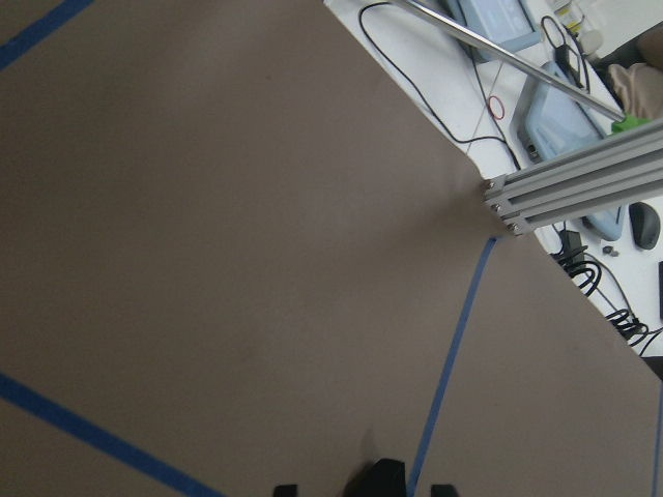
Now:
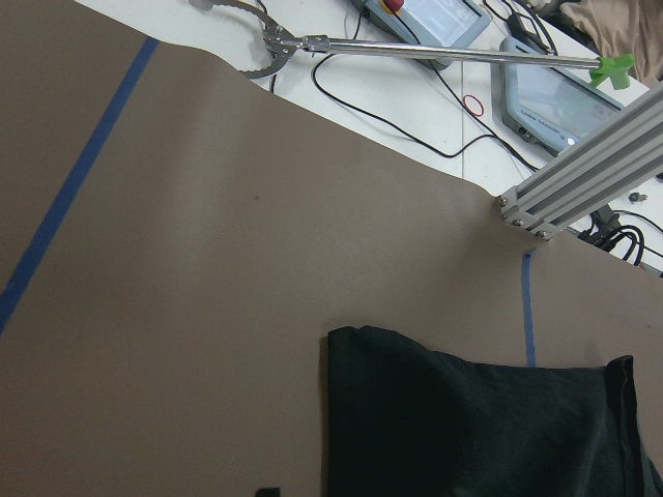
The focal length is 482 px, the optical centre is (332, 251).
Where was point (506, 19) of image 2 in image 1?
[556, 47]
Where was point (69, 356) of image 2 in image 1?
[47, 130]
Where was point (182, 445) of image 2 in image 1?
[123, 252]
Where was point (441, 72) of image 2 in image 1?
[478, 65]
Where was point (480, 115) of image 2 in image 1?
[499, 118]
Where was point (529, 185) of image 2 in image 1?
[518, 177]
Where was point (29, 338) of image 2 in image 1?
[16, 97]
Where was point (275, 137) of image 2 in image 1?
[306, 34]
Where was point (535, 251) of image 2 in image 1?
[501, 238]
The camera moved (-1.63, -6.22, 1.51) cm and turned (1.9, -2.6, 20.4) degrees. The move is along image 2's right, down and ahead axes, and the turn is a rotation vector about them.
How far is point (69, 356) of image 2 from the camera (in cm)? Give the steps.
In image 1: (47, 130)
Lens distortion: small
Without the rotation = (47, 130) rotated by (-1.9, 2.6, -20.4) degrees = (56, 249)
Disparity in y = 249 - 356 = -107 px
Pixels from centre = 249 - 251 = -2 px
Depth = (focal length * move down - pixels from centre * move ahead) / disparity = (482 * (-6.22) - (-2) * 1.51) / (-107) = (-2998.04 - (-3.02)) / (-107) = -2995.02 / (-107) = 28.0 cm
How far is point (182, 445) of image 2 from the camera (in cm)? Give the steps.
In image 1: (123, 252)
Lens distortion: small
Without the rotation = (123, 252) rotated by (-1.9, 2.6, -20.4) degrees = (163, 335)
Disparity in y = 335 - 445 = -110 px
Pixels from centre = 335 - 251 = 84 px
Depth = (focal length * move down - pixels from centre * move ahead) / disparity = (482 * (-6.22) - 84 * 1.51) / (-110) = (-2998.04 - 126.84) / (-110) = -3124.88 / (-110) = 28.4 cm
